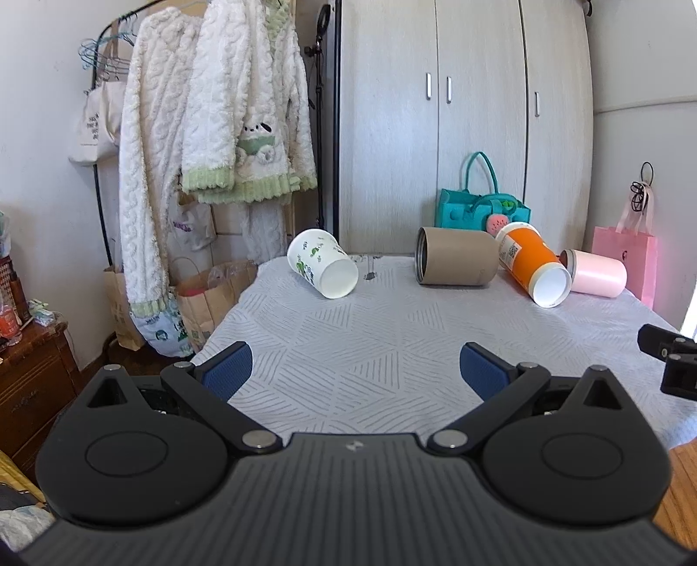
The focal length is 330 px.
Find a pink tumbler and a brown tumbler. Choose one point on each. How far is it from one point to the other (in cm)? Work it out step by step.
Pink tumbler: at (595, 273), depth ≈ 38.1 cm
Brown tumbler: at (458, 262), depth ≈ 39.9 cm
Gap across the image ≈ 22.4 cm
Depth gap = 39.9 - 38.1 = 1.8 cm
Total distance = √(gap across the image² + depth gap²) = √(22.4² + 1.8²) = 22.5 cm
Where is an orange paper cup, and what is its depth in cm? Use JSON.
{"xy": [534, 270], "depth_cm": 36.9}
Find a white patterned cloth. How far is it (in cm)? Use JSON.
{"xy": [370, 348], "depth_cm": 29.3}
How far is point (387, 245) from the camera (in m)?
1.16
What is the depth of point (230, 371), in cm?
11.5
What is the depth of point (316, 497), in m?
0.04
